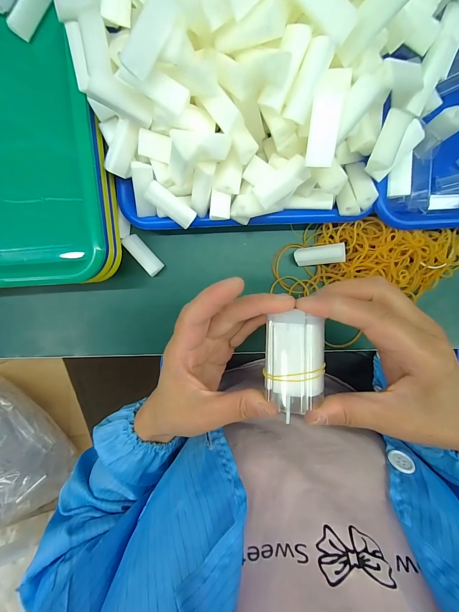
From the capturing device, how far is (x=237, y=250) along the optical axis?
29.0 centimetres

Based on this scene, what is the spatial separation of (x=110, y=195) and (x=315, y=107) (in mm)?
186

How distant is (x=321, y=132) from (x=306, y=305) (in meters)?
0.13

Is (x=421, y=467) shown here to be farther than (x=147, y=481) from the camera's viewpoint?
No

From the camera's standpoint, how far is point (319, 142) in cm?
19.7

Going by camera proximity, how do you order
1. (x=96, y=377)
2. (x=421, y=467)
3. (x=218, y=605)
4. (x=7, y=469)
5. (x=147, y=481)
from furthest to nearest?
(x=96, y=377)
(x=7, y=469)
(x=147, y=481)
(x=421, y=467)
(x=218, y=605)

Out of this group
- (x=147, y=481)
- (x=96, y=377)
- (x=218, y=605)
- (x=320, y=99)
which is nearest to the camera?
(x=218, y=605)

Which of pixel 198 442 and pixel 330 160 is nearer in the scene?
pixel 330 160

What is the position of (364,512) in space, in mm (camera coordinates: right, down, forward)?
(97, 148, 197)

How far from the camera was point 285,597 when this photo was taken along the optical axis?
162mm

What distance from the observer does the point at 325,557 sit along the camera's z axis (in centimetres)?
18.0

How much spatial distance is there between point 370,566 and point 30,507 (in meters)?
0.57

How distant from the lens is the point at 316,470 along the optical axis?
22.3 centimetres

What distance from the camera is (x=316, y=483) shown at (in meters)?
0.21

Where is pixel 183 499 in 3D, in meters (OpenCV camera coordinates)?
(-0.033, 0.140, 0.199)

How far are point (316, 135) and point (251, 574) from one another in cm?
29.7

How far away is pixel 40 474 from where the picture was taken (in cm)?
46.7

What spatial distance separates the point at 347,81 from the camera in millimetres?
191

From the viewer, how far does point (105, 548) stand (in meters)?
0.22

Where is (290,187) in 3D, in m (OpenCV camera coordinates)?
(0.050, -0.097, 0.224)

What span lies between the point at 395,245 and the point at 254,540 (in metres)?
0.27

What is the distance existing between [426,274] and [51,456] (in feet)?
2.06

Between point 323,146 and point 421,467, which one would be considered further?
point 421,467
